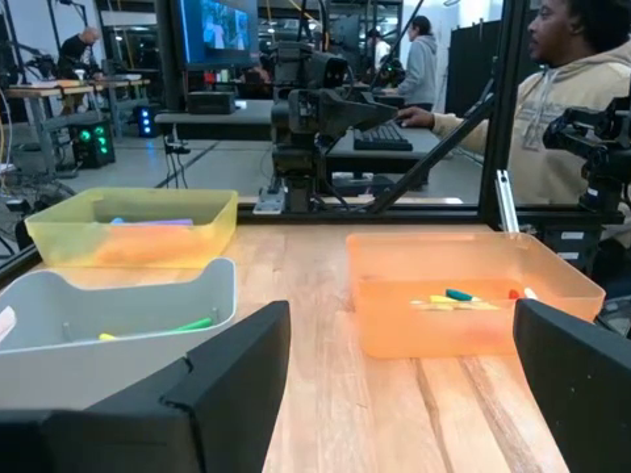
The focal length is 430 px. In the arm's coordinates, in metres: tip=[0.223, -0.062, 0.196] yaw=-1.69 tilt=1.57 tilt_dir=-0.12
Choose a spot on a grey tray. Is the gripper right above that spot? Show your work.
Grey tray: pixel (93, 329)
Spot straight below the gripper: below the image
Error right in the image ≈ -0.274 m
Error up in the image ≈ 0.276 m
Image right, in the arm's axes = (cos(yaw), sin(yaw)) = (cos(-1.69), sin(-1.69)) = (-0.119, -0.993)
Image up, in the arm's axes = (-sin(yaw), cos(yaw)) = (0.993, -0.119)
Move = error right × image right + error up × image up = -0.274 × (-0.119, -0.993) + 0.276 × (0.993, -0.119) = (0.307, 0.239) m
Target = tip + move = (0.223, -0.062) + (0.307, 0.239) = (0.530, 0.177) m
Length of the move = √(0.307² + 0.239²) = 0.389 m
Lined up (within 0.02 m)? 0.389 ≥ 0.02, so no
